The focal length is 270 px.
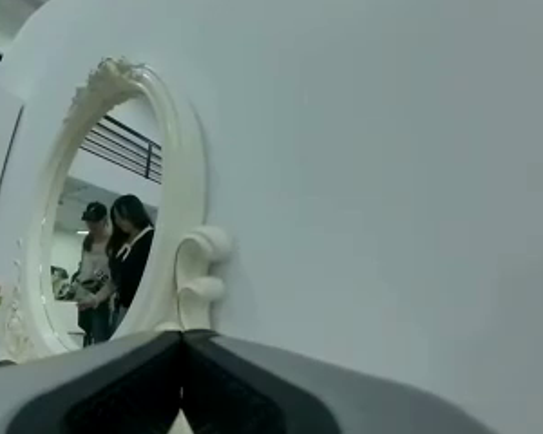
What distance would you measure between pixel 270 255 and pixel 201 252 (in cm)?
8.7

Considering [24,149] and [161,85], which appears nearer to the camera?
[161,85]

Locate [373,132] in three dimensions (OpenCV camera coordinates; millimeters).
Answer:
(130, -101, 340)

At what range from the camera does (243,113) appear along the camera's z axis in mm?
415

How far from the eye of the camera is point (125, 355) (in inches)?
3.07

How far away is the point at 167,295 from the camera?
0.340 metres

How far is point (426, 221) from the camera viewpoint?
303mm

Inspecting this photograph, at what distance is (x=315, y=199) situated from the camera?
1.150 ft

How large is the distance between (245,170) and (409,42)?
0.297m

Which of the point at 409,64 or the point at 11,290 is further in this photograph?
the point at 11,290

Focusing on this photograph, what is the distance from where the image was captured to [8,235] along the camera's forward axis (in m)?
0.671

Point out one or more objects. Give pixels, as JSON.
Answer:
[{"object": "mirror", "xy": [107, 235]}]

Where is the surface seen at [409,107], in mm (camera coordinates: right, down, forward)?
(178, -129, 330)

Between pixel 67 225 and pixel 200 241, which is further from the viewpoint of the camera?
pixel 67 225

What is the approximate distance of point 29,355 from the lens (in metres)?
0.439

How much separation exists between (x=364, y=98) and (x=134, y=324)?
1.436 ft

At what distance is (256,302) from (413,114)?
301 millimetres

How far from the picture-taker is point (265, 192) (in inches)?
14.78
